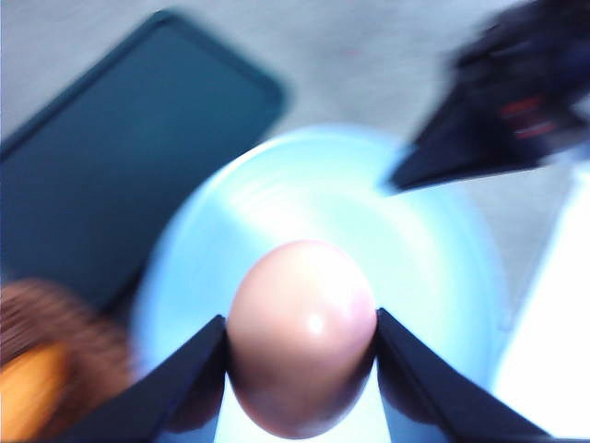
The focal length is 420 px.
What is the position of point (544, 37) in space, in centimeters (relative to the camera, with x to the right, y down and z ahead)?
(11.0, -8.5, 19.5)

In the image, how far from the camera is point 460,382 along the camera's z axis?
0.072m

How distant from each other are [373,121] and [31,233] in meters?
0.304

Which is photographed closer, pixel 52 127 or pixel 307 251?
pixel 307 251

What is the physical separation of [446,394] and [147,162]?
33.7cm

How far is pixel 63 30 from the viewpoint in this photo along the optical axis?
394 mm

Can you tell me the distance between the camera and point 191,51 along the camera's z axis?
399 mm

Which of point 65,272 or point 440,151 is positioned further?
point 65,272

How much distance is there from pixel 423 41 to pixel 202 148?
0.842 ft

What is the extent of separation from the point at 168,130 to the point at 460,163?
0.837 ft

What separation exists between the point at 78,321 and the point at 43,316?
2.7 cm

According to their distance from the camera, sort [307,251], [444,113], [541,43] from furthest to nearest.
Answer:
[444,113]
[541,43]
[307,251]

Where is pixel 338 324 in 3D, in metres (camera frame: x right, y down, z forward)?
(0.007, 0.023, 0.095)

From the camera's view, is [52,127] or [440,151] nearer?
[440,151]

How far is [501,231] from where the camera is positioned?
1.231 ft

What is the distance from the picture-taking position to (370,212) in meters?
0.306

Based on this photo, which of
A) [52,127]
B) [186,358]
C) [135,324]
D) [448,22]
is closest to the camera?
[186,358]

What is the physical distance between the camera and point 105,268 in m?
0.322

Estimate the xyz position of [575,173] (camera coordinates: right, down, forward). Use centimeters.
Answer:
(25.8, -4.6, 40.5)

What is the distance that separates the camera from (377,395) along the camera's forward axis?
0.084 meters

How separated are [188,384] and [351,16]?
44.4cm

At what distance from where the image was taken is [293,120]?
0.388 m

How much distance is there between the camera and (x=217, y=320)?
0.344ft
